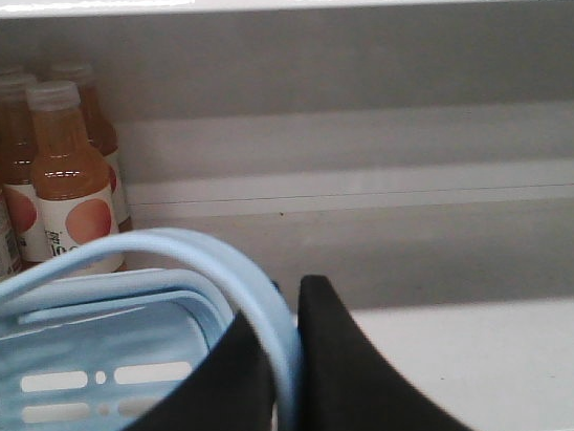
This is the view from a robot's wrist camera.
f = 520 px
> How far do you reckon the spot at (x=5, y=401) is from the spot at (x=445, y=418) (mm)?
~355 mm
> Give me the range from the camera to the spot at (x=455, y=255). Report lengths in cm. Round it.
~55 cm
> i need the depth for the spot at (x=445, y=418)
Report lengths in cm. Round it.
~7 cm
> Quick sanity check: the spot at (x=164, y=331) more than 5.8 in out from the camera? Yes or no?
Yes
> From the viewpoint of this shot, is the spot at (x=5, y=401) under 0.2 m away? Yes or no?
No
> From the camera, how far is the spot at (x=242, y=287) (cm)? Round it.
~10 cm
